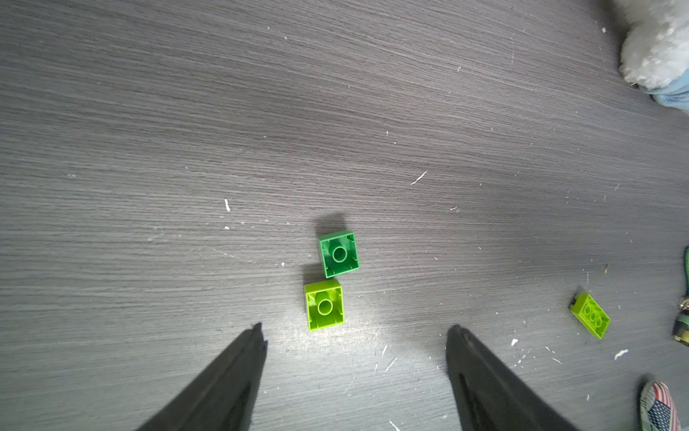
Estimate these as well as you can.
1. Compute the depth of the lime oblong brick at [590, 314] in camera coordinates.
333 mm
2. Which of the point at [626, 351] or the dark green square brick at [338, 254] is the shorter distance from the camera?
The dark green square brick at [338, 254]
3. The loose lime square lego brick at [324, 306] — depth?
214 mm
